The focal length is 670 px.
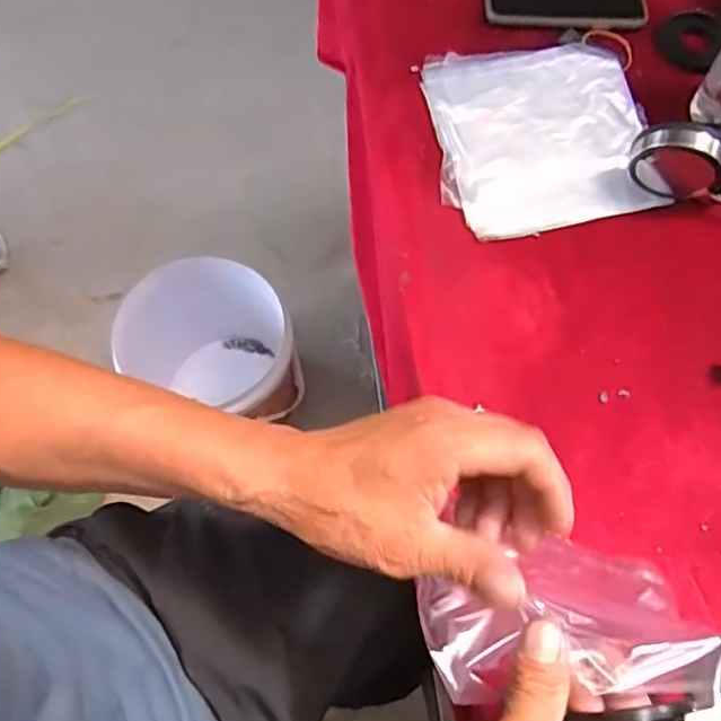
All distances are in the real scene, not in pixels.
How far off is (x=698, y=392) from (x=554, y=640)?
9.85 inches

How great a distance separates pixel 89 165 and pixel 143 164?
0.406ft

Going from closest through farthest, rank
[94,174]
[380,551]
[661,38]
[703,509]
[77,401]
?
[380,551] < [77,401] < [703,509] < [661,38] < [94,174]

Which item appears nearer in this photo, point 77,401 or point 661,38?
point 77,401

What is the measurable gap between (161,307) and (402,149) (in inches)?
28.46

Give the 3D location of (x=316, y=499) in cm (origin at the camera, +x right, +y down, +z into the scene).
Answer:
(-2.1, 6.6, 31.4)

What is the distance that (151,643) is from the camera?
452mm

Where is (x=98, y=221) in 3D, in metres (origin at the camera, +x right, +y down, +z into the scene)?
(-0.592, -0.312, 1.557)

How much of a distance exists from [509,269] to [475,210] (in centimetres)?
5.7

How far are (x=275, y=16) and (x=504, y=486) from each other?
162.8 cm

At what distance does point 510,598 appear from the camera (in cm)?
27.1

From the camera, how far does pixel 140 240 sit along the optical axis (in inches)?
59.93

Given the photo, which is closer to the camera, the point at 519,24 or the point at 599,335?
the point at 599,335

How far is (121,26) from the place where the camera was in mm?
1704

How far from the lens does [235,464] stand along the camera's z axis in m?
0.339

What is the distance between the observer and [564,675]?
0.945ft

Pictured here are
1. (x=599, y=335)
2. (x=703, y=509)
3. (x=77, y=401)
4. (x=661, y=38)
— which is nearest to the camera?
(x=77, y=401)

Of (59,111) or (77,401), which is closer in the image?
(77,401)

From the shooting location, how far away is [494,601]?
273mm

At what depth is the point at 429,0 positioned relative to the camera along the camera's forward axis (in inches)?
24.95

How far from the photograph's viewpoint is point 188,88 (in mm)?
1703

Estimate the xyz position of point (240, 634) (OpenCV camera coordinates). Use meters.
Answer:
(-0.086, 0.197, 0.473)

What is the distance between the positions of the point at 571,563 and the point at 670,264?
250 millimetres
